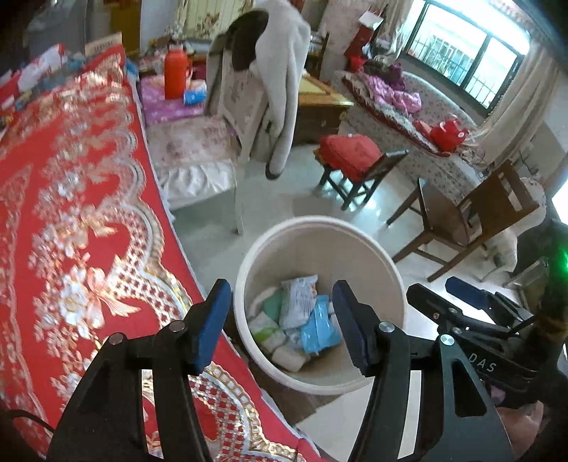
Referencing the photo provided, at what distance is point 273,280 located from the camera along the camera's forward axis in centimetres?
48.2

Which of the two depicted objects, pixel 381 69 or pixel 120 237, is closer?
pixel 120 237

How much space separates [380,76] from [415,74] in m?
0.884

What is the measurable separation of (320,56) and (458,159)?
2225 millimetres

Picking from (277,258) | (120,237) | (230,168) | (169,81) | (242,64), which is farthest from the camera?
(169,81)

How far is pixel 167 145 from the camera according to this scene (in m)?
0.684

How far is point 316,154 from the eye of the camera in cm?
121.5

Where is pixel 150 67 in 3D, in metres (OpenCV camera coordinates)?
(-1.282, -1.618, 1.392)

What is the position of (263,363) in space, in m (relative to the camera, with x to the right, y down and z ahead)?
(-0.020, 0.146, 0.213)

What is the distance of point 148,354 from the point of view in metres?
0.063

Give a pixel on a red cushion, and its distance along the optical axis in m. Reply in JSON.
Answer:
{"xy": [351, 156], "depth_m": 1.115}

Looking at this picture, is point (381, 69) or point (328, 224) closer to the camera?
point (328, 224)

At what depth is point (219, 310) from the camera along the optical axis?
0.099 m

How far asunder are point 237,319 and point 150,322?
10.0 centimetres

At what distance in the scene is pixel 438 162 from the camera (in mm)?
1481

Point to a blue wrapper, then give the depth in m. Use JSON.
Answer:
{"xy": [318, 329], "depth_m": 0.406}

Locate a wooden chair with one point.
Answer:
[486,210]

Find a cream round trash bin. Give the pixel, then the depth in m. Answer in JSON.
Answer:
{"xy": [387, 263], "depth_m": 0.333}

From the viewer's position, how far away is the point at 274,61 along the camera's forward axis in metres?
0.413

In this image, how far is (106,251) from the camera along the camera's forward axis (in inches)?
7.48

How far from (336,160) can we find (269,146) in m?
0.573

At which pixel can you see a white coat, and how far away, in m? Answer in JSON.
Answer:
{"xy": [280, 82], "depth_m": 0.453}
